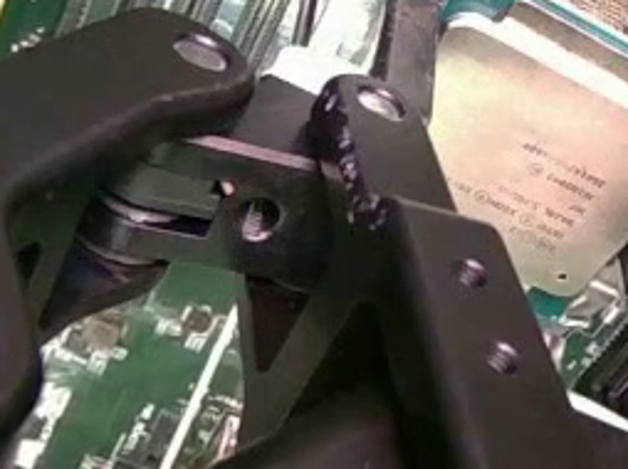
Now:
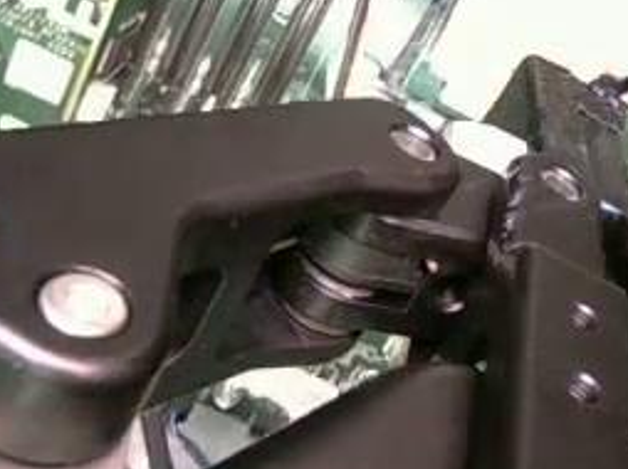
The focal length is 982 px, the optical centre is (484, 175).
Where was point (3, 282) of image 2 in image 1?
on the gripper
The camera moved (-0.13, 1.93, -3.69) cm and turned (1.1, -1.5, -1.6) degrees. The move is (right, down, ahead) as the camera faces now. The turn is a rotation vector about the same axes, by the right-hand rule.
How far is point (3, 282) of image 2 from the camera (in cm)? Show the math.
Match in image 1: it moves with the camera, so can't triangulate
Depth by eye ~ 6.7 cm
